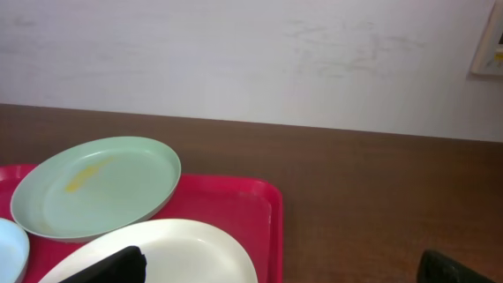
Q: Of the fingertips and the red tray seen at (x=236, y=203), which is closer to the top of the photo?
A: the red tray seen at (x=236, y=203)
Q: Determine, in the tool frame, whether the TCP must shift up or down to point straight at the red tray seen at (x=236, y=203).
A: down
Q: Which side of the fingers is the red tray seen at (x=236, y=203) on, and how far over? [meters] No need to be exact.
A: left by 0.06 meters
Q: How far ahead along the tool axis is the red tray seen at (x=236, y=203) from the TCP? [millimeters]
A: approximately 248 millimeters
